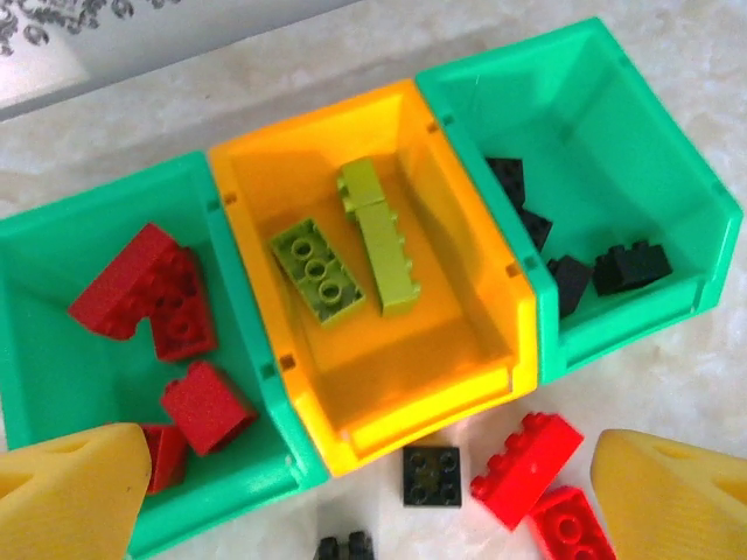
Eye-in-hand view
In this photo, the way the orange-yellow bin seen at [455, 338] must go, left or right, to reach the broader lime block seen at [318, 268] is left.
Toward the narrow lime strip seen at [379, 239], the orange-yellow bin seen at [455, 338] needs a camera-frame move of 48 millimetres left, 60 millimetres up and 14 millimetres back.
